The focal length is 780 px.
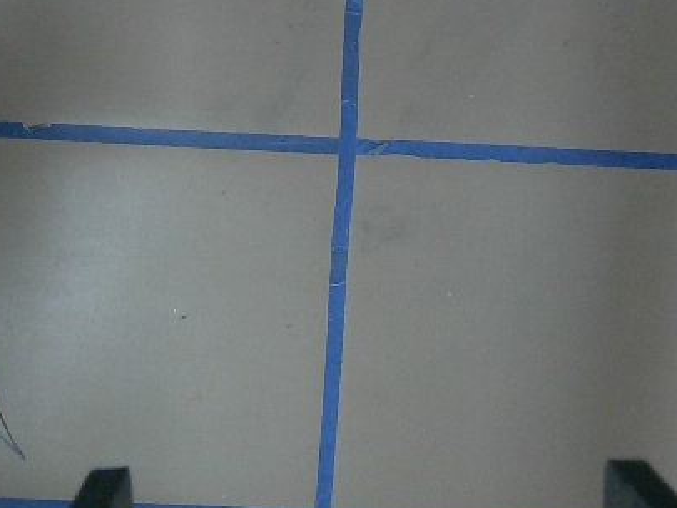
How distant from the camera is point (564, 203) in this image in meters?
0.47

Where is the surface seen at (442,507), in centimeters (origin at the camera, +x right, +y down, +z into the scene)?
(6.7, 16.3, 51.8)

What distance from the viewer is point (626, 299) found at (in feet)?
1.61

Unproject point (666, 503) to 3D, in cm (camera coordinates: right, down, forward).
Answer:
(5.3, 4.0, 13.1)

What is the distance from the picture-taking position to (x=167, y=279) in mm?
472

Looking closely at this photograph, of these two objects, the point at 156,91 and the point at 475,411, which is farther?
the point at 475,411

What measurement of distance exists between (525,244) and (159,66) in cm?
24.4

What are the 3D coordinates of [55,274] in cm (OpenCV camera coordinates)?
(-17.1, 1.3, 46.7)

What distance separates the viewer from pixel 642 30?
0.45 meters

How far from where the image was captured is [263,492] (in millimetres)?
508

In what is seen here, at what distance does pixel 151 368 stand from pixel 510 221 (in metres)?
0.24

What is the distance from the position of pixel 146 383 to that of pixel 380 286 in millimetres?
158

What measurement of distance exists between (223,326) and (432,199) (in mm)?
149

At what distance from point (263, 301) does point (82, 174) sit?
13.2 centimetres

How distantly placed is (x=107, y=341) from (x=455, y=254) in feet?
0.72

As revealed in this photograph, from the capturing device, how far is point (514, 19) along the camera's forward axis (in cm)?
44.7

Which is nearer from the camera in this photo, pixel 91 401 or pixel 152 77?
pixel 152 77

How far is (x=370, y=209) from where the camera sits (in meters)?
0.47

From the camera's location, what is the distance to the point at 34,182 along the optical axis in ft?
1.49

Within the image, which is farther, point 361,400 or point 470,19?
point 361,400

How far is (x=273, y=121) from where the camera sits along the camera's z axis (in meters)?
0.45
